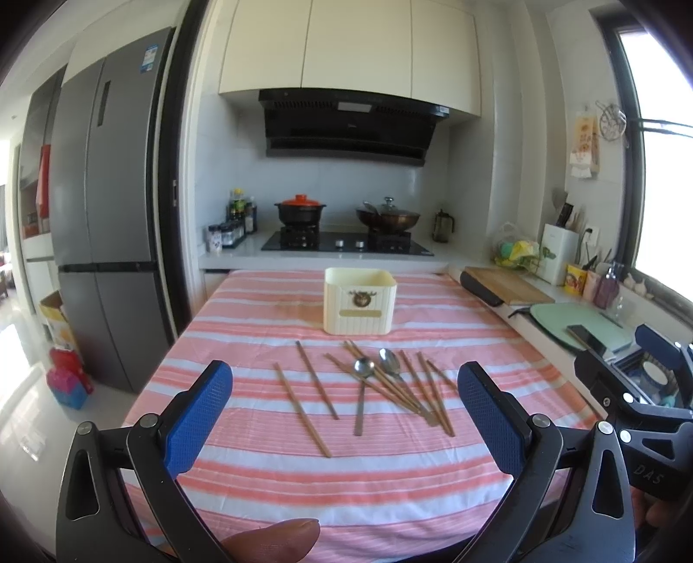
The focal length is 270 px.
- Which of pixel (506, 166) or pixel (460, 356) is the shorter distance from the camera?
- Pixel (460, 356).
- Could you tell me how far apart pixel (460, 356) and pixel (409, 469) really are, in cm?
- Around 31.8 centimetres.
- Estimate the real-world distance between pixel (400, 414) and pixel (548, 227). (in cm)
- Around 105.7 centimetres.
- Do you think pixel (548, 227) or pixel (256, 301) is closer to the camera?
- Pixel (256, 301).
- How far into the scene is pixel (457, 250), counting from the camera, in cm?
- Around 129.0 centimetres.
